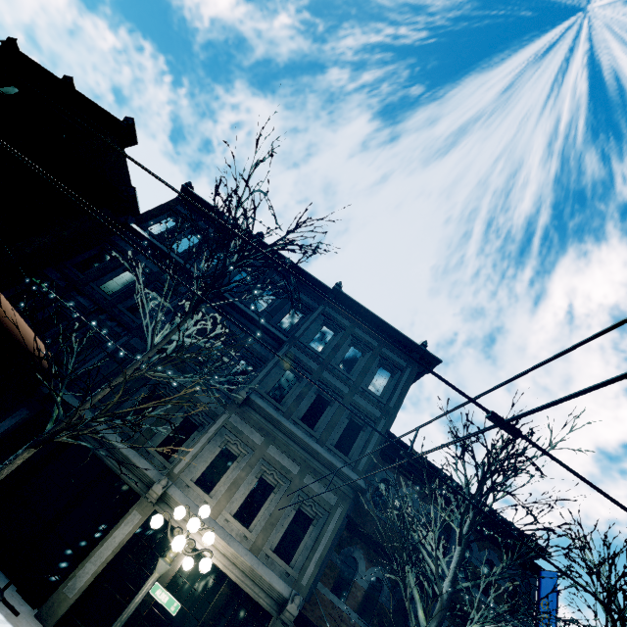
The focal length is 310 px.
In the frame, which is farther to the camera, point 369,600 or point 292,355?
point 292,355

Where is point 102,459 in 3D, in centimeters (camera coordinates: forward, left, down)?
(977, 658, 456)

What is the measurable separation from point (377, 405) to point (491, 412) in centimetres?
1133

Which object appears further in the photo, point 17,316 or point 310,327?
point 310,327

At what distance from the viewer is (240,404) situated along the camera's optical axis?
37.5ft

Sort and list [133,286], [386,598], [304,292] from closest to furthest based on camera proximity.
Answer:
[386,598]
[133,286]
[304,292]

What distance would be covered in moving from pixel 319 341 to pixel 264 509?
6.89 meters

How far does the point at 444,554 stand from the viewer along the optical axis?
11031mm

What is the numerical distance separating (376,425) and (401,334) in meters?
4.54

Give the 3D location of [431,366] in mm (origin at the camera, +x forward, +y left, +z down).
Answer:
(15055, -5669, 2564)

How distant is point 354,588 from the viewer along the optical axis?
32.2ft

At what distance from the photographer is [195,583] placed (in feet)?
28.5

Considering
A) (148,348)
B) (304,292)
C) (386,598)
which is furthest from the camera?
(304,292)

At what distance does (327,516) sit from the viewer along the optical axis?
10.5 m

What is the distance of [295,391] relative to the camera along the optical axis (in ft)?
41.7

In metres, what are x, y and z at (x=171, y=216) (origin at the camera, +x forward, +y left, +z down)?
(16.59, 7.49, -5.16)

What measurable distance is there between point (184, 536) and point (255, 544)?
4.74 metres

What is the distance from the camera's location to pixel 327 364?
44.5 ft

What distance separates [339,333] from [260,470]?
6.87m

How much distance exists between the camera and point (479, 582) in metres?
6.77

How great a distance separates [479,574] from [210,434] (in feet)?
34.8

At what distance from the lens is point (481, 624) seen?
20.6 feet
